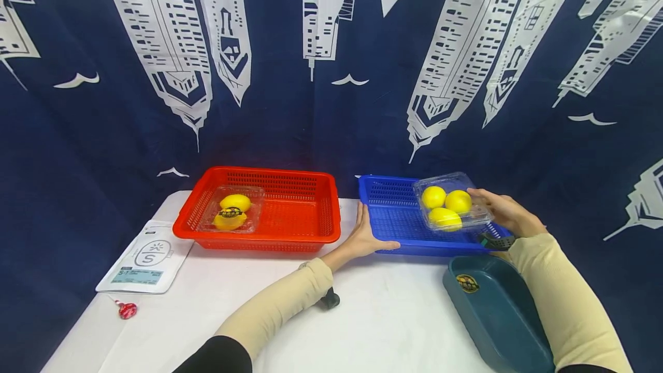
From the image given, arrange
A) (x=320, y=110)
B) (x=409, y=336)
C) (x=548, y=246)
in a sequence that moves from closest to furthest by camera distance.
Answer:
(x=548, y=246) → (x=409, y=336) → (x=320, y=110)

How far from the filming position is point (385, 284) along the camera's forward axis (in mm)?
564

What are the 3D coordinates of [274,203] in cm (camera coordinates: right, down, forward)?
(-15.0, 5.5, 73.2)

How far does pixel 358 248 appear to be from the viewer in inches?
19.54

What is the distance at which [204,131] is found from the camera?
23.58 inches

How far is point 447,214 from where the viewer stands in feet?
1.785

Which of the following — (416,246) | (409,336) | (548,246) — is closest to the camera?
(548,246)

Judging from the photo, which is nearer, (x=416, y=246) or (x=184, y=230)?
(x=184, y=230)

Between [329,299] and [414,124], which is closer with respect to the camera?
[329,299]

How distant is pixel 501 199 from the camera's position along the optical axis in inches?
19.76

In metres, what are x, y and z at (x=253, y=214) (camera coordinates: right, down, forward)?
(-0.178, 0.077, 0.616)

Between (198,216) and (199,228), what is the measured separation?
0.106 feet

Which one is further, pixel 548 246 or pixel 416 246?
pixel 416 246

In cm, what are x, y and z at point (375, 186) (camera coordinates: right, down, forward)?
(15.2, -0.1, 74.7)

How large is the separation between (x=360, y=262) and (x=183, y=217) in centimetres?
42.0

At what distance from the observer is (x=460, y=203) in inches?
22.24

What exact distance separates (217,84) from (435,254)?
2.244ft

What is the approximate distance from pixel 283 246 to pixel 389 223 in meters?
0.316

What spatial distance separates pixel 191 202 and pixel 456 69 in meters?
0.649

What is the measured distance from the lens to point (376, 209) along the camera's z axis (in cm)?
74.8

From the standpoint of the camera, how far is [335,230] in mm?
544

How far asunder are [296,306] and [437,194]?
0.433 metres

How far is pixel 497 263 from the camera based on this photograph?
60.1 centimetres
